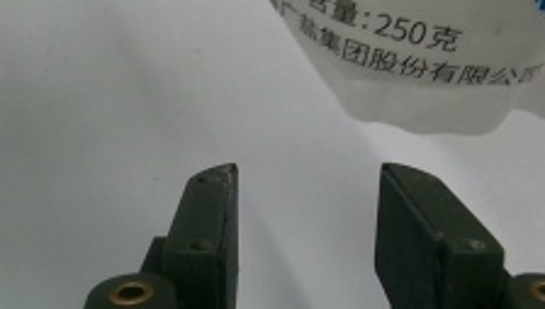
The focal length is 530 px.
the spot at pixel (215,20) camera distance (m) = 0.271
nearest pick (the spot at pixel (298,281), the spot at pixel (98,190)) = spot at pixel (298,281)
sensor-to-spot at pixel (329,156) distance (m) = 0.206
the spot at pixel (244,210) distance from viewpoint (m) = 0.197
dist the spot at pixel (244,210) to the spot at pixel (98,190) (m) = 0.063
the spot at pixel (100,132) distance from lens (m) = 0.236
